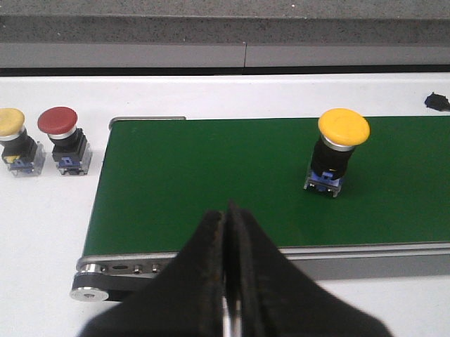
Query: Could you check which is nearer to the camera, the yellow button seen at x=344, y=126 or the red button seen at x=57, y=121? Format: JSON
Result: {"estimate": "yellow button"}
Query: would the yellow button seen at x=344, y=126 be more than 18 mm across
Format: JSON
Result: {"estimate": true}
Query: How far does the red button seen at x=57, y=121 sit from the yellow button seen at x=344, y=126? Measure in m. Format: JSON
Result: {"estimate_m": 0.274}
